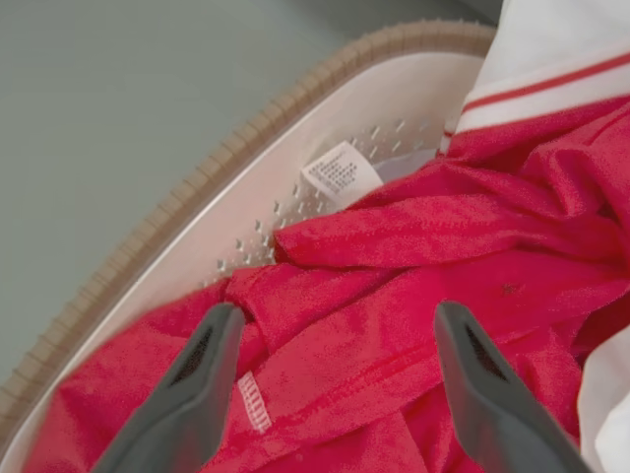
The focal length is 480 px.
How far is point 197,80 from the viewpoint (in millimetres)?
406

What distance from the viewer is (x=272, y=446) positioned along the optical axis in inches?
6.87

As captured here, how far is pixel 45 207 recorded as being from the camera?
365 millimetres

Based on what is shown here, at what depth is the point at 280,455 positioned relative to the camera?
175 millimetres

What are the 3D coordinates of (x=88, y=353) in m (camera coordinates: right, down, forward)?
(-0.088, 0.045, 0.185)

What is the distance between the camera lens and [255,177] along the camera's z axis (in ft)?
0.72

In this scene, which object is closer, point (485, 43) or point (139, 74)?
point (485, 43)

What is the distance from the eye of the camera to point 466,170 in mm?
209

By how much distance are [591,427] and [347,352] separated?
93 millimetres

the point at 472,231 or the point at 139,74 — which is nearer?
the point at 472,231

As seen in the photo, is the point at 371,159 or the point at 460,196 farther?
the point at 371,159

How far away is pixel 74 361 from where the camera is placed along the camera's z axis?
0.18 metres

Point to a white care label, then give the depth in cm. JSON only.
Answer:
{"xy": [340, 171], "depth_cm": 24.8}

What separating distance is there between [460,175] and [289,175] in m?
0.08

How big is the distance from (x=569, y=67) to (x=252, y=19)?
0.31m

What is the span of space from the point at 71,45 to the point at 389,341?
38.3cm

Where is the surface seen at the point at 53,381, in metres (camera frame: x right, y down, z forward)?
(-0.098, 0.055, 0.178)

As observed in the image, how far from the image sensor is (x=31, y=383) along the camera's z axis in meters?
0.17
